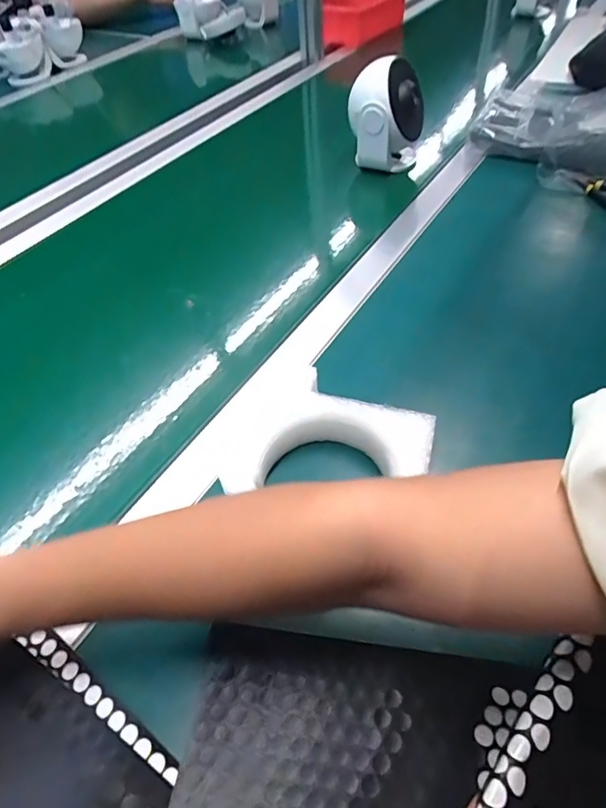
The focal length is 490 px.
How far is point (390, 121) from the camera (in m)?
0.661
